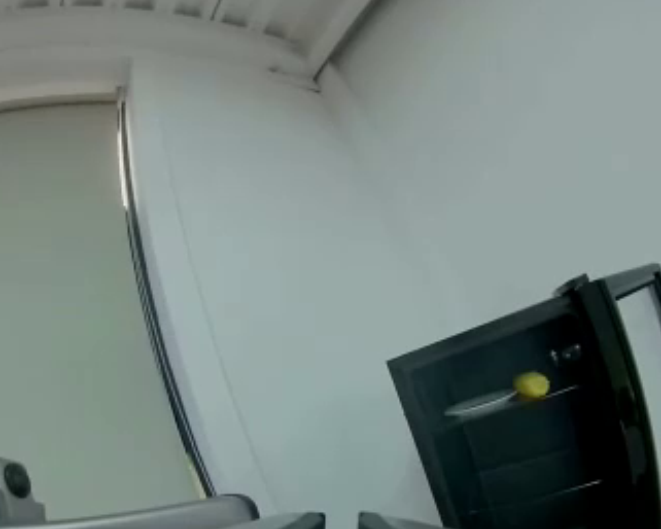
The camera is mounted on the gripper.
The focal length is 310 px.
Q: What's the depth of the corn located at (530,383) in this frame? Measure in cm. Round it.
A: about 51 cm
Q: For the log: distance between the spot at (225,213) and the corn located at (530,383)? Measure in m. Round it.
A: about 1.01 m
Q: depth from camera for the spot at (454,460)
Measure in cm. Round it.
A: about 54 cm
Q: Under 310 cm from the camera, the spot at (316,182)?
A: yes
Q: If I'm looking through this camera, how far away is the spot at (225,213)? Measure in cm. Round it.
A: about 107 cm
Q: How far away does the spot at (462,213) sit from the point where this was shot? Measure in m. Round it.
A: about 1.25 m
